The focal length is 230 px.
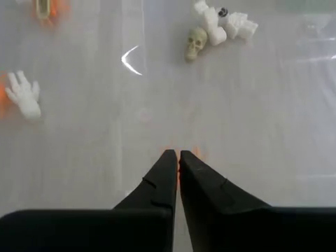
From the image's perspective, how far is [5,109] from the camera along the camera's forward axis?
0.495 ft

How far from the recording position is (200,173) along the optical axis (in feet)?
0.265

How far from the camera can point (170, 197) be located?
6.4 centimetres

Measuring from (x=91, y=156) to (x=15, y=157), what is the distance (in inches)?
1.89

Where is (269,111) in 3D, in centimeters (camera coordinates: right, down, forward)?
(6.9, -1.0, 15.6)

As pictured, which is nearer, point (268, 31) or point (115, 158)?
point (115, 158)

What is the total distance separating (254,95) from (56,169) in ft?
0.456

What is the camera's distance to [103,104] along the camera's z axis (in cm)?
15.5

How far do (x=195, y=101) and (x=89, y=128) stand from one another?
0.239 ft

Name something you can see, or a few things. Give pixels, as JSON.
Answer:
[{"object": "orange trinket", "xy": [196, 152]}]

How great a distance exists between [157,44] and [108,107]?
6.4 cm

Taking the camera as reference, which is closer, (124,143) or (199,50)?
(124,143)

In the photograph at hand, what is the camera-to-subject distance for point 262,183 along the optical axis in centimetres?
13.7

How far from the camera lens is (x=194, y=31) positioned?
16.8 cm

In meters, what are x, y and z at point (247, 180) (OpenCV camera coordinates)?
(0.048, 0.033, 0.137)

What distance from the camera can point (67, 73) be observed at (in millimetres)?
163

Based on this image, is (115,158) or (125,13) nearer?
(115,158)

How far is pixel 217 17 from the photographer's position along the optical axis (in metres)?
0.170
